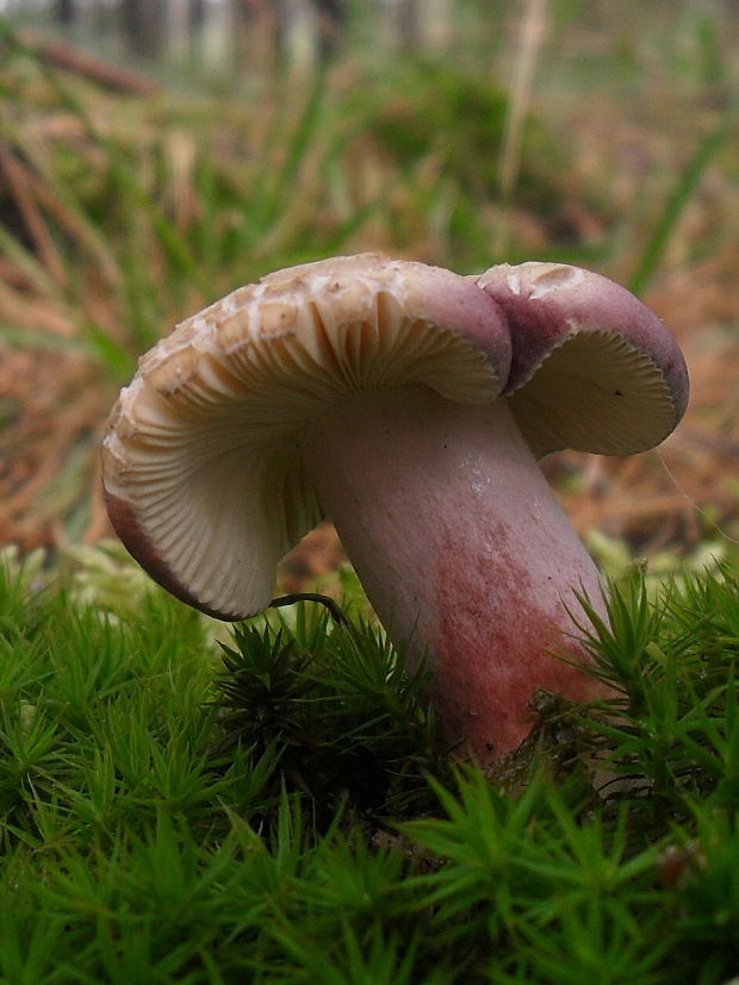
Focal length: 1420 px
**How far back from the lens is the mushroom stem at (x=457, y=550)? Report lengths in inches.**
8.6

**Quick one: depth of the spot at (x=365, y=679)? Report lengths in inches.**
8.5

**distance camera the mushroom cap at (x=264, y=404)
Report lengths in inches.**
8.4

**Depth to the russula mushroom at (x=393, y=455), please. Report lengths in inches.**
8.7

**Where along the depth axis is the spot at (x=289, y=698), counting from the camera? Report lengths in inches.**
8.6

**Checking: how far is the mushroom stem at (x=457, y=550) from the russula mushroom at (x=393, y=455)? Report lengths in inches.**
0.7

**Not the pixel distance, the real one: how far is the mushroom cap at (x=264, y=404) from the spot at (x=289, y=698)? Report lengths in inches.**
1.8

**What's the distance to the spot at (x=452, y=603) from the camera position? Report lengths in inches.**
8.6

